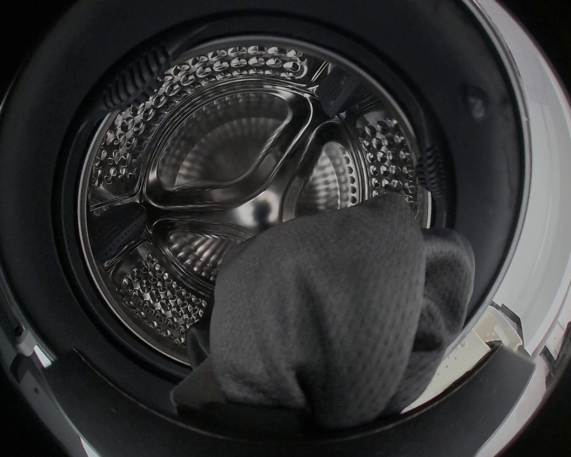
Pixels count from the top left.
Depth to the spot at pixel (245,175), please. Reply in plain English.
Approximately 10.4 in.
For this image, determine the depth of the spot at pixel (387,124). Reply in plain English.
Approximately 7.7 in.
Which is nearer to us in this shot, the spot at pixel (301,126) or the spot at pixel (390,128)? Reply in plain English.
The spot at pixel (390,128), I think.
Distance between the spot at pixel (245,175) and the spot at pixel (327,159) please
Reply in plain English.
roughly 6.8 in
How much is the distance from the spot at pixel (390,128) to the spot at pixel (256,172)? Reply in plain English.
I'd say 9.6 in.
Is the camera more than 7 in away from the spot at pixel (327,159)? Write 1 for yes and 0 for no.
1
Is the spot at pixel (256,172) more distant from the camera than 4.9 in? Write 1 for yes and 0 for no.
1
